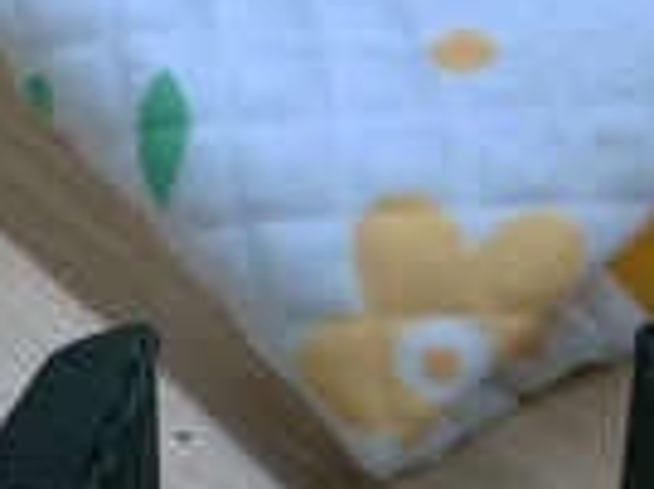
Guess how far the surface at (60, 433) is from the lens. (Unit: mm) Answer in a sentence.

I'd say 77 mm.

depth from camera for the surface at (297, 433)
(Unit: mm) Answer in a sentence.

The depth is 130 mm.

Work out how far the surface at (167, 137) is from the camera's viewpoint. (Unit: mm) Tell me briefly.

Estimated at 114 mm.

Say which is more distant from the camera: the surface at (186, 200) or the surface at (113, 225). Answer in a sentence.

The more distant is the surface at (113, 225).

Find out if the surface at (414, 65) is farther than 200 mm from the camera

Nope

Distance from the surface at (186, 200) to the surface at (60, 433)? (Unit: mm) Tell me briefly.

41 mm or so.

